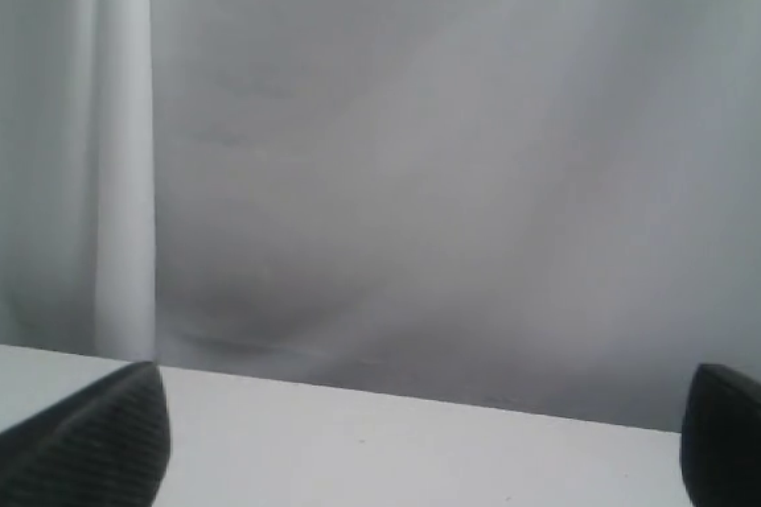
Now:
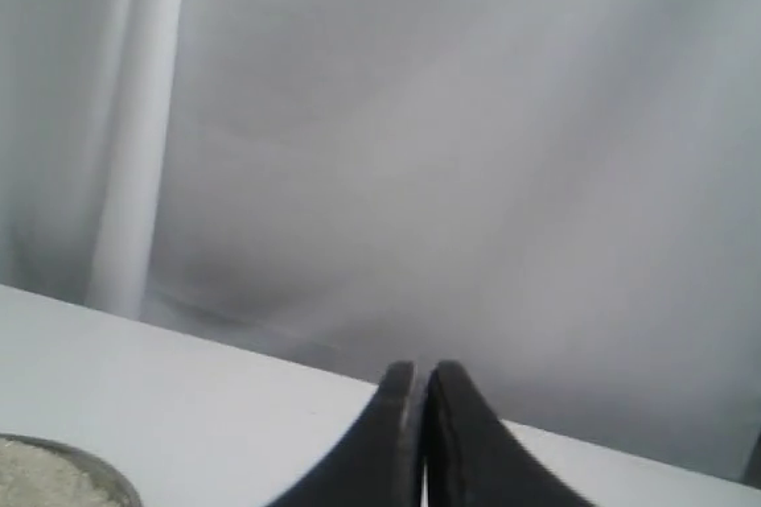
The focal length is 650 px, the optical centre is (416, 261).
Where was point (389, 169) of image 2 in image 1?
[404, 162]
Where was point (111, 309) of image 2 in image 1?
[122, 354]
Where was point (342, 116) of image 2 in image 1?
[346, 110]
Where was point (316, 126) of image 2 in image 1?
[318, 124]
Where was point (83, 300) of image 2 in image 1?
[89, 345]
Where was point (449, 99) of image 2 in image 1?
[462, 76]
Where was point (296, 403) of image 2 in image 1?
[340, 432]
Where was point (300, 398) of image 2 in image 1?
[343, 425]
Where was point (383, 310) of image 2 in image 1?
[415, 316]
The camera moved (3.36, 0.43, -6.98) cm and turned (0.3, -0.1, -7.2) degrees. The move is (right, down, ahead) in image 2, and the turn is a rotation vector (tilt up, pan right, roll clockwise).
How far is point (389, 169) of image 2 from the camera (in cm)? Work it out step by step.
Same point in image 1: (404, 162)
Lens distortion: small
Without the rotation = (404, 162) rotated by (-0.3, 0.1, 7.2) degrees = (417, 165)
Parallax in x = 417 − 389 = 28 px
Pixels from centre = 417 − 416 = 1 px
Depth = (focal length × move right − pixels from centre × move ahead) / parallax = (650 × 3.36 − 1 × (-6.98)) / 28 = (2184 − (-6.98)) / 28 = 2190.98 / 28 = 78.2 cm
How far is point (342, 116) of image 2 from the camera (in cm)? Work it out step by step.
Same point in image 1: (346, 110)
Lens distortion: small
Without the rotation = (346, 110) rotated by (-0.3, 0.1, 7.2) degrees = (366, 106)
Parallax in x = 366 − 342 = 24 px
Pixels from centre = 366 − 416 = -50 px
Depth = (focal length × move right − pixels from centre × move ahead) / parallax = (650 × 3.36 − (-50) × (-6.98)) / 24 = (2184 − 349) / 24 = 1835 / 24 = 76.5 cm
